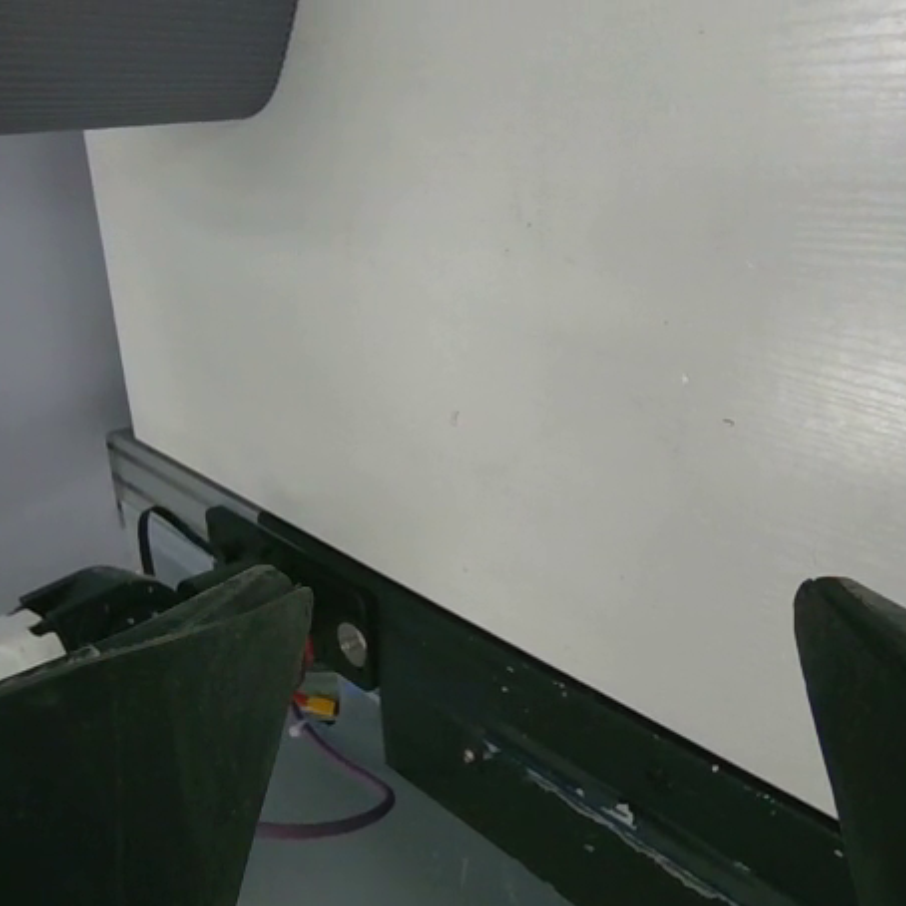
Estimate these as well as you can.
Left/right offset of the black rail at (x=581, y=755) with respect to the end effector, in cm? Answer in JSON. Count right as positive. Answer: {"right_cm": 1.2}
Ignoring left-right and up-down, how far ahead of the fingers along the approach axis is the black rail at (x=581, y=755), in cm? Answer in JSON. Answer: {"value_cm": 8.3}
